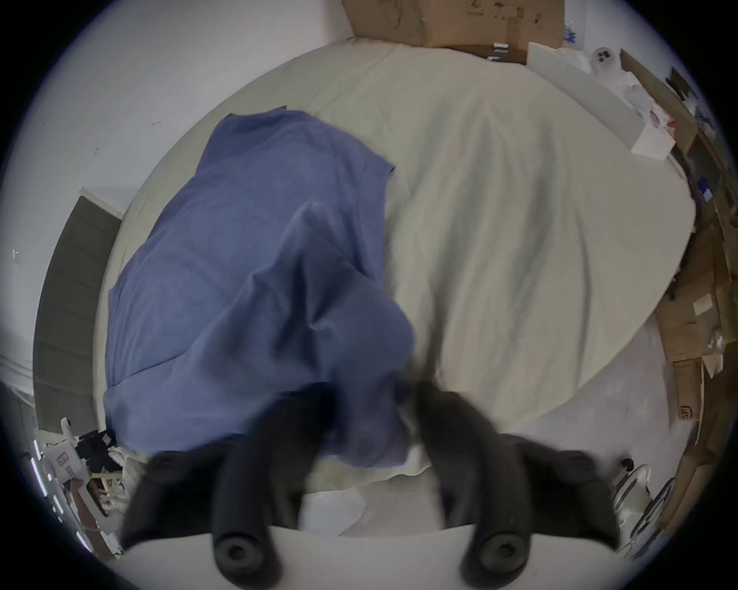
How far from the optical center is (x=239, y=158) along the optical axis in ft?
0.87

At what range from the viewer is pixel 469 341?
11.2 cm

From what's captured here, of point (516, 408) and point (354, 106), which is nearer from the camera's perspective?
point (516, 408)

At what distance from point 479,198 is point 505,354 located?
0.342 feet

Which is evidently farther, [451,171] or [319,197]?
[319,197]

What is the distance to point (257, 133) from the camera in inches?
10.71

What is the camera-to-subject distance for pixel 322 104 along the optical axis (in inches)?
8.85

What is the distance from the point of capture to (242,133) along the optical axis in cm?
27.8

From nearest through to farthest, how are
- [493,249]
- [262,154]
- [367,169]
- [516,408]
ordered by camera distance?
[516,408], [493,249], [367,169], [262,154]

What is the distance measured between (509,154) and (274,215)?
9.53 inches

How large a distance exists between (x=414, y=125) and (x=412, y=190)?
9.4cm

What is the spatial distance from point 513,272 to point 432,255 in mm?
52

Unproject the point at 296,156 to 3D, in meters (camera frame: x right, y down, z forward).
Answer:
(-0.094, -0.181, 0.236)

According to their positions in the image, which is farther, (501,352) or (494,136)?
(494,136)

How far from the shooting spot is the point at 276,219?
214 mm

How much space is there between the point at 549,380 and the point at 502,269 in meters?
0.07

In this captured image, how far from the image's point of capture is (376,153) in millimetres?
169

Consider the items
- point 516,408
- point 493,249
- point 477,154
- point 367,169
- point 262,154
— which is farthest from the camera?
point 262,154

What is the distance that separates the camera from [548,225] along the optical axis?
4.52 inches

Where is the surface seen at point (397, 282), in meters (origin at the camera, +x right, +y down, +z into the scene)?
(0.017, -0.008, 0.132)

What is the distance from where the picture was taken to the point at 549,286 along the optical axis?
10.6 centimetres

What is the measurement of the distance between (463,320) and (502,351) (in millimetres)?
30

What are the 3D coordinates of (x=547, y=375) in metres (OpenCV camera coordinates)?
(0.106, 0.047, 0.095)
